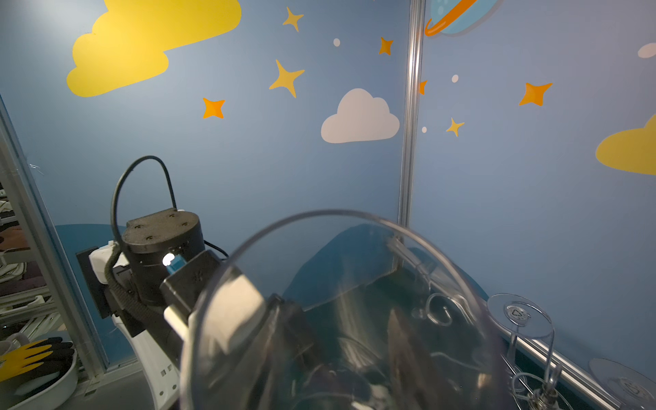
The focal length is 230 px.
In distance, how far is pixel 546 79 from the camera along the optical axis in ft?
1.628

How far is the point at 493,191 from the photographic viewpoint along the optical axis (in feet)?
2.099

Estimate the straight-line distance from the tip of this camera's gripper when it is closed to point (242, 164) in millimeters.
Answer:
625

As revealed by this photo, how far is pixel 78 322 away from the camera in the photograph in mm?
566

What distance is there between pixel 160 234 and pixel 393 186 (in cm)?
82.2

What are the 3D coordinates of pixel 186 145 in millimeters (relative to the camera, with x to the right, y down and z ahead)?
(-367, -100, 590)

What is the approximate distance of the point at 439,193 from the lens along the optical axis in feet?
2.654

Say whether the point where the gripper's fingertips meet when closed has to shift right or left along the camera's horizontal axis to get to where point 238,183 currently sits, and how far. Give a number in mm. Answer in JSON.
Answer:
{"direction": "left", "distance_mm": 262}

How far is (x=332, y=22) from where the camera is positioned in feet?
2.190

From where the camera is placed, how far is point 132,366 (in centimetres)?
62.4

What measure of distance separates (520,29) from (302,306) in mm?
706

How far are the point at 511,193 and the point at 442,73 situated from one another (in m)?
0.389

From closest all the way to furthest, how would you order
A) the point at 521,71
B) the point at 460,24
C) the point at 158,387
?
the point at 158,387
the point at 521,71
the point at 460,24

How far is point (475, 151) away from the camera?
2.200 feet

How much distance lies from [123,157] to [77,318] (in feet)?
1.279

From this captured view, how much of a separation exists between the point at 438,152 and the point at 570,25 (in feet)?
1.301

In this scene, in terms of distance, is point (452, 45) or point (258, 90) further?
point (452, 45)

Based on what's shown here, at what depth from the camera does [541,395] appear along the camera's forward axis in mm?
239

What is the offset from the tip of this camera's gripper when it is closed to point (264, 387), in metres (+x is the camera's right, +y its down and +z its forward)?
(-0.016, -0.002, -0.035)

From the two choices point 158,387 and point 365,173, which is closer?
point 158,387

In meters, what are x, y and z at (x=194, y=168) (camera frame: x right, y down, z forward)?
(-0.358, -0.047, 0.608)

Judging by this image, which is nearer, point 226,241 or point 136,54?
point 136,54

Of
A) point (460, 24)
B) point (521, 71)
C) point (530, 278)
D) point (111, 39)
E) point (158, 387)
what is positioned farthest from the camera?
point (460, 24)

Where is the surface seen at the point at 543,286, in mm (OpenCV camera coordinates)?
(523, 228, 566)

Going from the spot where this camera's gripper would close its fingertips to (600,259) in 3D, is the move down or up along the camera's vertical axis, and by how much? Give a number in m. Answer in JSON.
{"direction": "down", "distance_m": 0.087}

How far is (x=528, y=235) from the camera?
57.8 centimetres

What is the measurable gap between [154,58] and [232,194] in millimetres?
346
